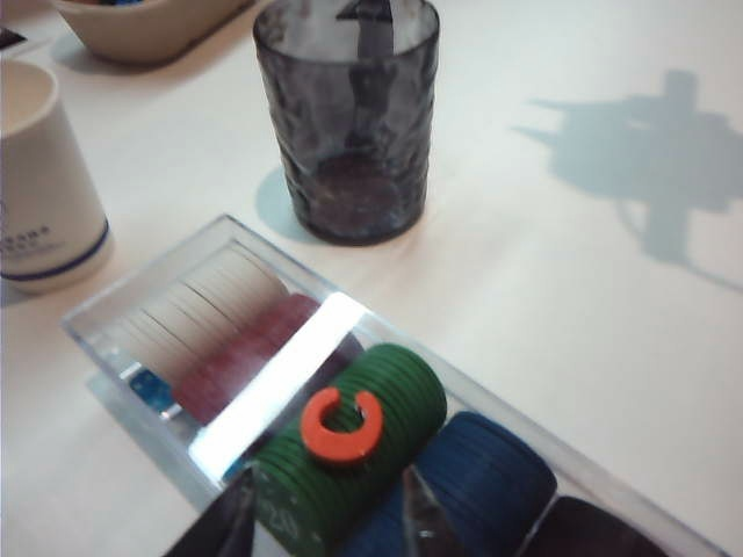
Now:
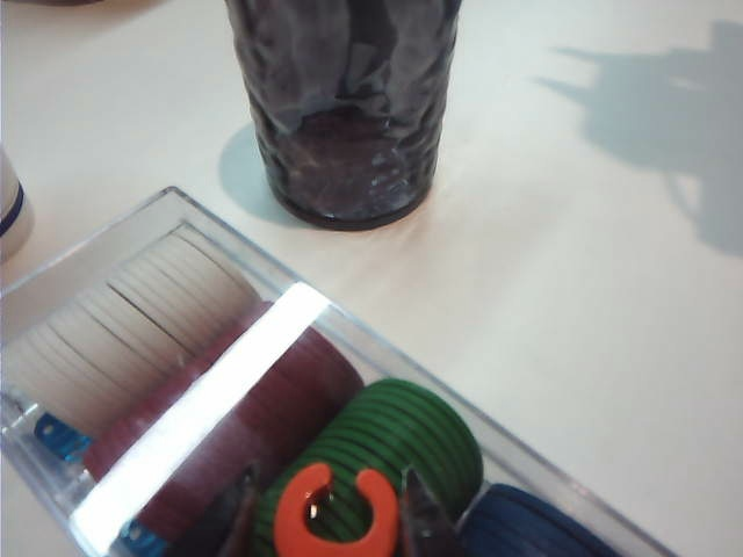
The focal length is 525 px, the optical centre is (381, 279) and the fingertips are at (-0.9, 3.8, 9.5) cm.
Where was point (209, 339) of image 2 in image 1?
[252, 319]
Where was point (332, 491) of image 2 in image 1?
[339, 407]
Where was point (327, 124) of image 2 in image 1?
[339, 167]
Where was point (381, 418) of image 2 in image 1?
[373, 366]
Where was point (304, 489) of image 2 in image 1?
[320, 403]
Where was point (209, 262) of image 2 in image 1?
[253, 267]
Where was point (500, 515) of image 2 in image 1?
[464, 432]
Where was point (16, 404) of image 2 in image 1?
[122, 362]
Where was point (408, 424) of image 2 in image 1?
[391, 369]
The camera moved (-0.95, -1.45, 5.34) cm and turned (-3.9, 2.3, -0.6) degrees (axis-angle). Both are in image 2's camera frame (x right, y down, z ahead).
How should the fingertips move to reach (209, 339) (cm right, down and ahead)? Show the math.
Match in image 1: (252, 319)
Lens distortion: small
Without the rotation = (252, 319) rotated by (3.9, -2.3, 0.6) degrees = (230, 282)
Parallax in y = 282 - 339 = -57 px
Pixels from centre = 282 - 279 = 3 px
Depth = (focal length · move down - pixels from centre · move ahead) / parallax = (525 · (-1.45) - 3 · 5.34) / (-57) = (-761.25 - 16.02) / (-57) = -777.27 / (-57) = 13.6 cm
Right of the camera = (x - centre x) · depth / focal length = (209 - 381) · 13.6 / 525 = -4.5 cm
Down from the camera = (y - centre y) · depth / focal length = (339 - 279) · 13.6 / 525 = 1.6 cm
From the fingertips = (right, down, depth) - fingertips = (-4.5, 1.6, 13.6) - (-0.9, 3.8, 9.5) = (-3.6, -2.2, 4.1) cm
If I closed now, would that point be between the fingertips? no
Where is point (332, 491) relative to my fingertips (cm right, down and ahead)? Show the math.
Match in image 1: (339, 407)
Lens distortion: small
Without the rotation = (339, 407) rotated by (3.9, -2.3, 0.6) degrees = (317, 370)
Parallax in y = 370 - 491 = -121 px
Pixels from centre = 370 - 279 = 91 px
Depth = (focal length · move down - pixels from centre · move ahead) / parallax = (525 · (-1.45) - 91 · 5.34) / (-121) = (-761.25 - 485.94) / (-121) = -1247.19 / (-121) = 10.3 cm
Right of the camera = (x - centre x) · depth / focal length = (332 - 381) · 10.3 / 525 = -1.0 cm
Down from the camera = (y - centre y) · depth / focal length = (491 - 279) · 10.3 / 525 = 4.2 cm
From the fingertips = (right, down, depth) - fingertips = (-1.0, 4.2, 10.3) - (-0.9, 3.8, 9.5) = (-0.1, 0.4, 0.8) cm
If I closed now, would that point be between the fingertips? maybe
